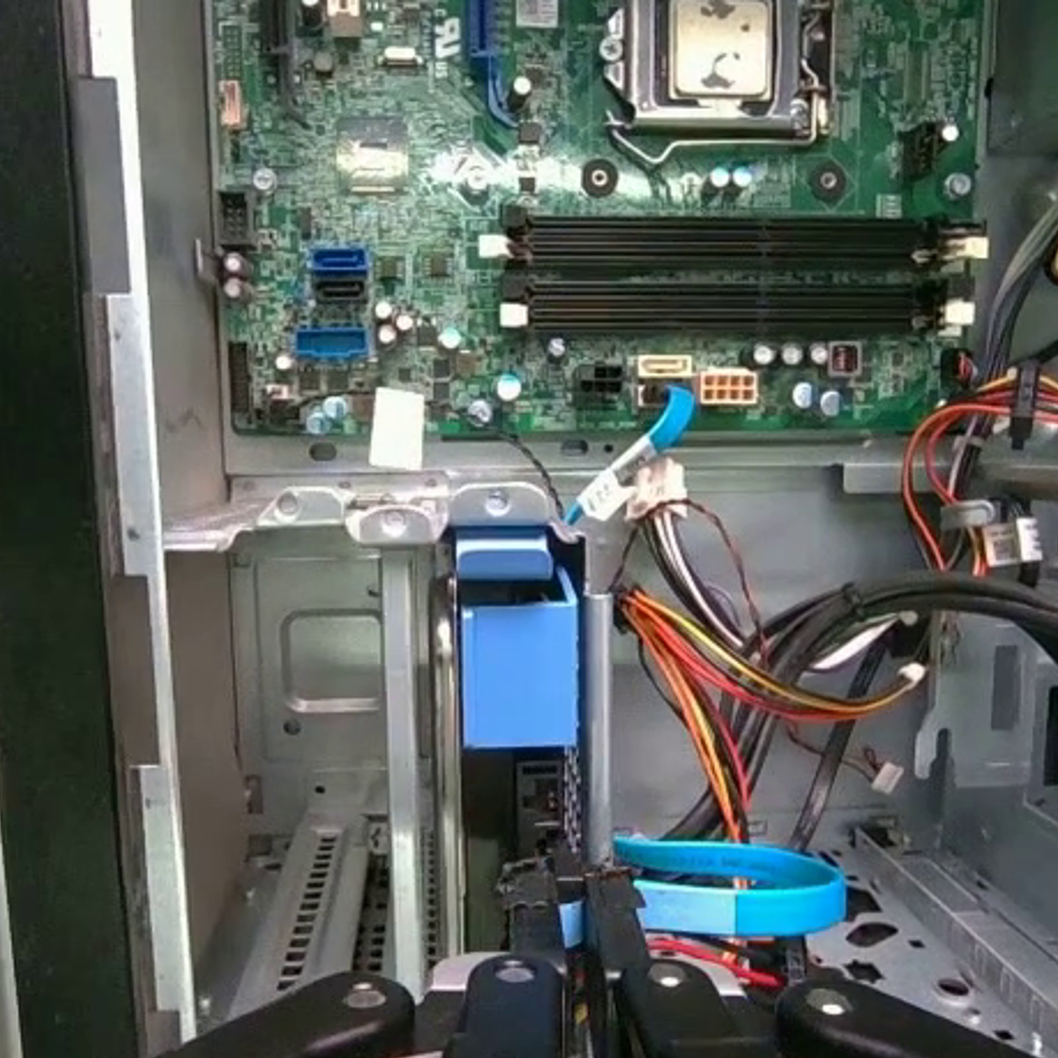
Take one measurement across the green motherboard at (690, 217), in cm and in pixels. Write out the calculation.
True size ≈ 24.6 cm
Edges: (217, 217), (971, 217)
Size in the image = 971 - 217 = 754 px
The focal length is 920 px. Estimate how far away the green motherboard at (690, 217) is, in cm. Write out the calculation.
Distance = focal length · true size / size in the image = 920 · 24.6 / 754 = 30.0 cm
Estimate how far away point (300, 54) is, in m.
0.282
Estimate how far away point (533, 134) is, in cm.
28.8
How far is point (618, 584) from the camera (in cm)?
30.3
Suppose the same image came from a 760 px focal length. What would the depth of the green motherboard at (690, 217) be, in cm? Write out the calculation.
Distance = focal length · true size / size in the image = 760 · 24.6 / 754 = 24.8 cm
